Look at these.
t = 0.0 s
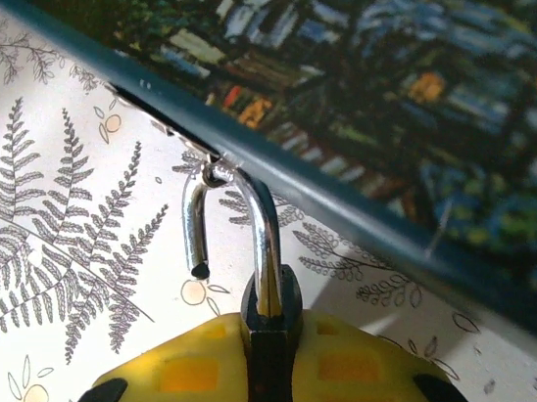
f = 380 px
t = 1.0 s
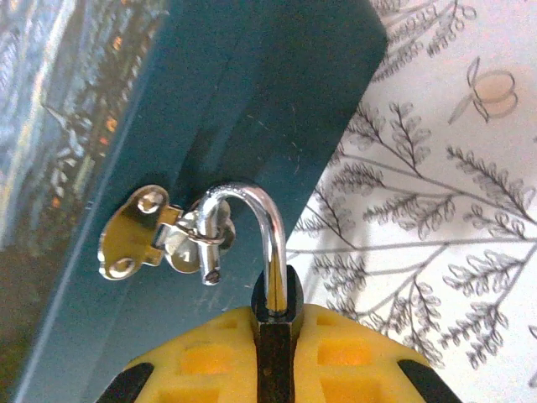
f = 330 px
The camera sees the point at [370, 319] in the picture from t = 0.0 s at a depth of 10.2 centimetres.
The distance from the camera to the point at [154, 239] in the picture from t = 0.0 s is 12.8 centimetres.
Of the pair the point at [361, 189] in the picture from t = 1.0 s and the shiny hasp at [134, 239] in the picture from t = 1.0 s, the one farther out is the point at [361, 189] in the picture from t = 1.0 s.
